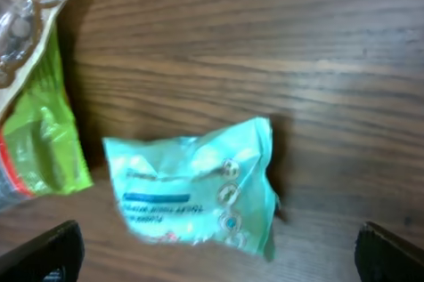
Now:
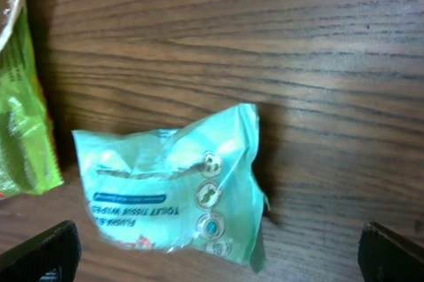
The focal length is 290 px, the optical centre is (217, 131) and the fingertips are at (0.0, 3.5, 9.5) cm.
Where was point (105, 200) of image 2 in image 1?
[134, 200]
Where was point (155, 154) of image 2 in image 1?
[178, 159]
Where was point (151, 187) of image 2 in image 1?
[176, 188]
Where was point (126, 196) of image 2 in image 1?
[152, 196]
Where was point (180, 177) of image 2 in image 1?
[202, 179]
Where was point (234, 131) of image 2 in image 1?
[250, 140]
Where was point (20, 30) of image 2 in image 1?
[50, 45]
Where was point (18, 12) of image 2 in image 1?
[50, 30]
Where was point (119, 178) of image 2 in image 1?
[147, 180]
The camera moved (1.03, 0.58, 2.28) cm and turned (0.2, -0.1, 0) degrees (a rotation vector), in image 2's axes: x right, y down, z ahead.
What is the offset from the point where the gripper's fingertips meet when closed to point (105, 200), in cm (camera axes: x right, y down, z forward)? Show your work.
In image 1: (134, 200)
Lens distortion: small
Corrected for the turn = (134, 200) rotated by (-0.2, 0.1, 0) degrees = (134, 201)
Parallax in x = 134 - 105 = 29 px
Pixels from centre = 134 - 217 = -83 px
Depth = (focal length * move right - pixels from centre * move ahead) / parallax = (290 * 1.03 - (-83) * 2.28) / 29 = (298.7 - (-189.24)) / 29 = 487.94 / 29 = 16.8 cm
Right of the camera = (x - centre x) * depth / focal length = (105 - 217) * 16.8 / 290 = -6.5 cm
Down from the camera = (y - centre y) * depth / focal length = (200 - 131) * 16.8 / 290 = 4.0 cm
From the fingertips = (right, down, depth) - fingertips = (-6.5, 4.0, 16.8) - (0.0, 3.5, 9.5) = (-6.5, 0.5, 7.3) cm
Is that point where the fingertips would close? no
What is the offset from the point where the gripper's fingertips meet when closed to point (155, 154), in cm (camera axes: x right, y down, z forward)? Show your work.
In image 1: (178, 159)
Lens distortion: small
Corrected for the turn = (178, 159) rotated by (-0.2, 0.1, 0) degrees = (179, 160)
Parallax in x = 179 - 155 = 24 px
Pixels from centre = 179 - 217 = -38 px
Depth = (focal length * move right - pixels from centre * move ahead) / parallax = (290 * 1.03 - (-38) * 2.28) / 24 = (298.7 - (-86.64)) / 24 = 385.34 / 24 = 16.1 cm
Right of the camera = (x - centre x) * depth / focal length = (155 - 217) * 16.1 / 290 = -3.4 cm
Down from the camera = (y - centre y) * depth / focal length = (154 - 131) * 16.1 / 290 = 1.3 cm
From the fingertips = (right, down, depth) - fingertips = (-3.4, 1.3, 16.1) - (0.0, 3.5, 9.5) = (-3.4, -2.2, 6.6) cm
Is that point where the fingertips would close? no
